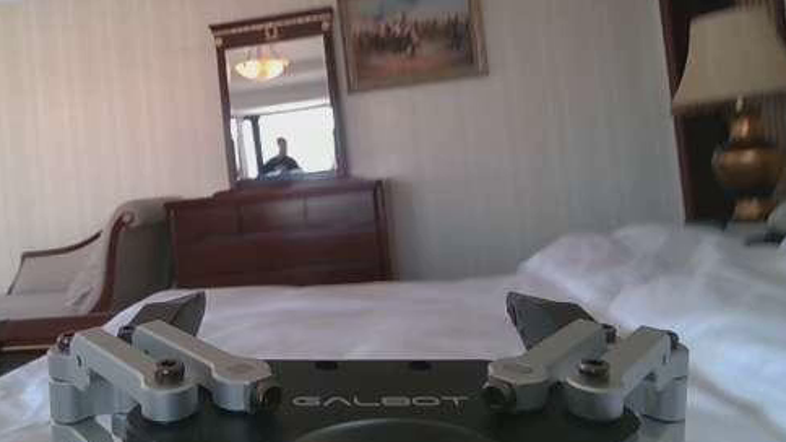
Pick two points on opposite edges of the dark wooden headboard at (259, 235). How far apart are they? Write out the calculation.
Actual size ~ 112.0 cm
Opposite edges: (172, 241), (386, 228)
Size in the image = sqrt((386 - 172)**2 + (241 - 228)**2) = 214 px
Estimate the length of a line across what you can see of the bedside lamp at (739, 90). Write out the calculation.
Actual size ~ 57.2 cm
Opposite edges: (700, 17), (782, 170)
Size in the image = sqrt((782 - 700)**2 + (170 - 17)**2) = 174 px
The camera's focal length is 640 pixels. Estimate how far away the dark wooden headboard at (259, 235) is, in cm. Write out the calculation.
Distance from the camera = focal length * actual size / size in the image = 640 * 112.0 / 214 = 335.0 cm
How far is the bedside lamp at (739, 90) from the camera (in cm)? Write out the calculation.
Distance from the camera = focal length * actual size / size in the image = 640 * 57.2 / 174 = 210.4 cm
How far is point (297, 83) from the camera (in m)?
3.675
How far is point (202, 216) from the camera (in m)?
3.312
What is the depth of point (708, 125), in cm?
311.9
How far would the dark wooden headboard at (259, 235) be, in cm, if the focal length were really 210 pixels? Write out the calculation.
Distance from the camera = focal length * actual size / size in the image = 210 * 112.0 / 214 = 109.9 cm
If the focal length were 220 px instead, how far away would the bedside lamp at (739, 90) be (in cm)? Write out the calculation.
Distance from the camera = focal length * actual size / size in the image = 220 * 57.2 / 174 = 72.3 cm
